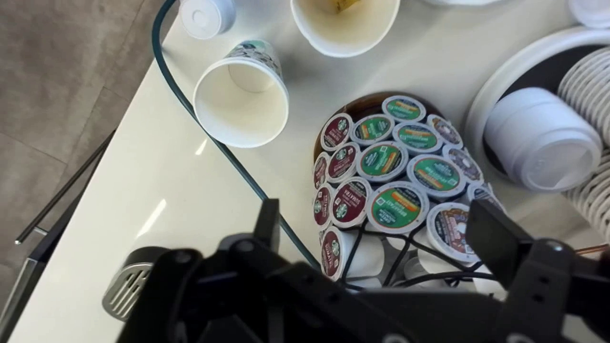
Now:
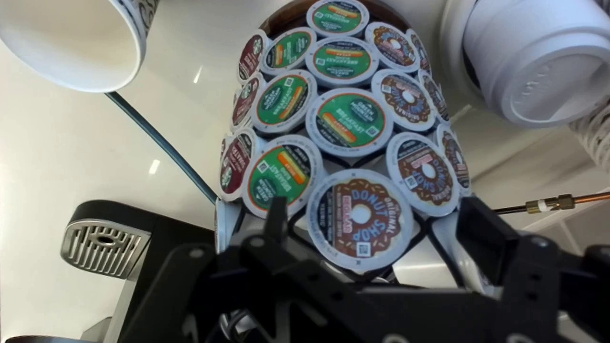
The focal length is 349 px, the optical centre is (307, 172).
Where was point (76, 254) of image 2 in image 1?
[117, 300]
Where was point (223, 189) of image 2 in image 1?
[339, 220]
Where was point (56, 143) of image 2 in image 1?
[139, 191]
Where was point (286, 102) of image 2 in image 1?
[383, 162]
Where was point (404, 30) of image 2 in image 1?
[446, 121]
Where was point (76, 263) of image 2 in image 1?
[113, 311]
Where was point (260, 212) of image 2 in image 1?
[388, 229]
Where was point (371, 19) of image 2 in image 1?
[428, 112]
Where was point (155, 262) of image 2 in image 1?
hidden
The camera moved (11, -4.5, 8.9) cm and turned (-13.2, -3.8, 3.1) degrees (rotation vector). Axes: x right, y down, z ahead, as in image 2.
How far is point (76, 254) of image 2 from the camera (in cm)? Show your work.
Match in image 1: (117, 300)
Lens distortion: small
Without the rotation = (117, 300) rotated by (13.2, 3.8, -3.1) degrees = (160, 220)
Disparity in x = 160 - 76 = 84 px
Pixels from centre = 160 - 307 = -147 px
Depth = (focal length × move right - pixels from centre × move ahead) / disparity = (349 × 11 - (-147) × 8.9) / 84 = (3839 - (-1308.3)) / 84 = 5147.3 / 84 = 61.3 cm
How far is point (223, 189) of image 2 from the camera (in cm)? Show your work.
Match in image 1: (339, 220)
Lens distortion: small
Without the rotation = (339, 220) rotated by (13.2, 3.8, -3.1) degrees = (363, 137)
Disparity in x = 363 - 223 = 140 px
Pixels from centre = 363 - 307 = 56 px
Depth = (focal length × move right - pixels from centre × move ahead) / disparity = (349 × 11 - 56 × 8.9) / 140 = (3839 - 498.4) / 140 = 3340.6 / 140 = 23.9 cm
